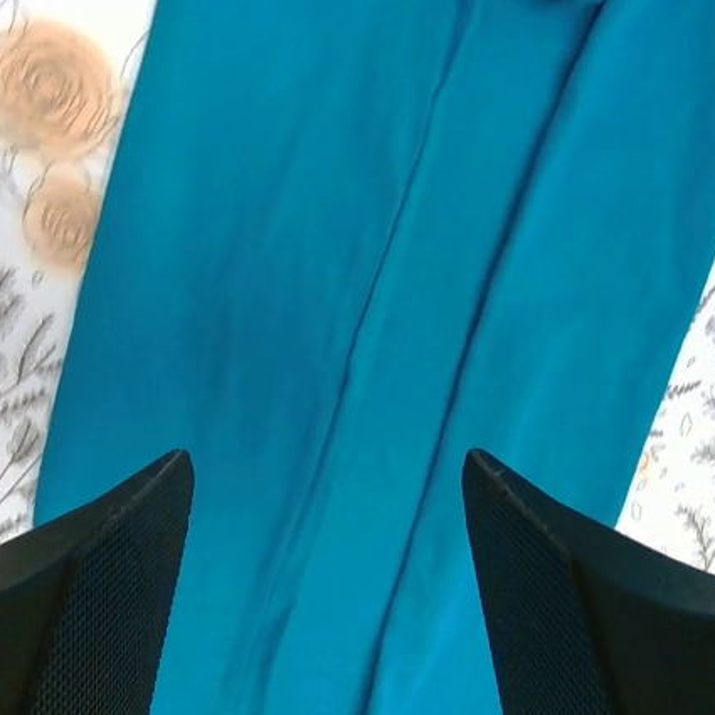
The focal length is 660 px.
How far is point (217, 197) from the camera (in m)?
0.23
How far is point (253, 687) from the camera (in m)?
0.27
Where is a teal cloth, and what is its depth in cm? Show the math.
Position in the image: (419, 204)
Edges: (90, 266), (652, 418)
Apparent span = √((652 − 90)² + (418 − 266)²) = 582 px
True span ≈ 23.5 cm
Distance = focal length × true span / apparent span = 660 × 23.5 / 582 = 26.6 cm
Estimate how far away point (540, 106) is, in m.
0.24
